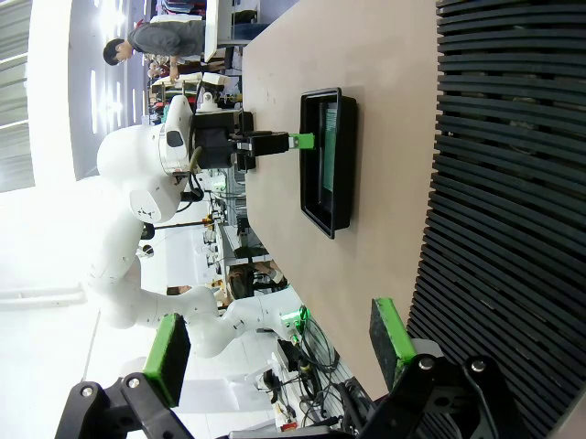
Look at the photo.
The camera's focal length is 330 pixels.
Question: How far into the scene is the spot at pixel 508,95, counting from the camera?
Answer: About 17.5 centimetres from the camera.

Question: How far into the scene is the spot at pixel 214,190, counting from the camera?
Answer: About 261.2 centimetres from the camera.

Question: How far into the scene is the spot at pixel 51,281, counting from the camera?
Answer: About 367.5 centimetres from the camera.

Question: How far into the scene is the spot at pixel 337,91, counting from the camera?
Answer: About 36.6 centimetres from the camera.

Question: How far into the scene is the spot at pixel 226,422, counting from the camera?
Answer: About 215.3 centimetres from the camera.

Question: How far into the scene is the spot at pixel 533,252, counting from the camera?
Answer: About 17.1 centimetres from the camera.

